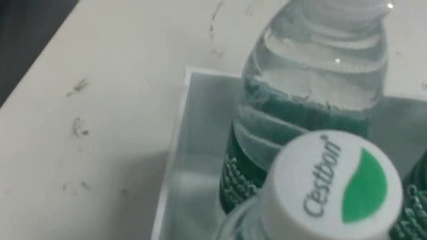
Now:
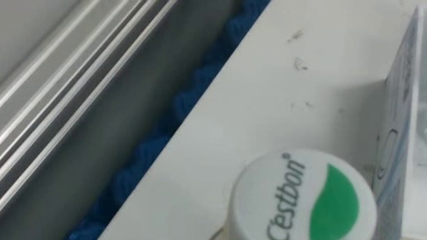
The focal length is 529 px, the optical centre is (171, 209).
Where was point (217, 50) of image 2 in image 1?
hidden
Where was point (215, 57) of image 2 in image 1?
hidden
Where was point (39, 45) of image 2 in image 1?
out of view
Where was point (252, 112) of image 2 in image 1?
[9, 202]
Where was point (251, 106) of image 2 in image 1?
[9, 193]
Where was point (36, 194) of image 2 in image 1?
out of view
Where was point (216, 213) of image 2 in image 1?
out of view
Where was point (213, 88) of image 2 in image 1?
out of view
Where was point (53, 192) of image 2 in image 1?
out of view
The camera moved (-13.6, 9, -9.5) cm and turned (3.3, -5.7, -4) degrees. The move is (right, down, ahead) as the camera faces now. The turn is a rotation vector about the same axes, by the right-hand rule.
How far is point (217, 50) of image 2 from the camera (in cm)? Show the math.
Match in image 1: hidden, so can't triangulate
Depth ≈ 78.0 cm
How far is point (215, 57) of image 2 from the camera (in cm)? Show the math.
Match in image 1: hidden, so can't triangulate
Depth ≈ 77.4 cm
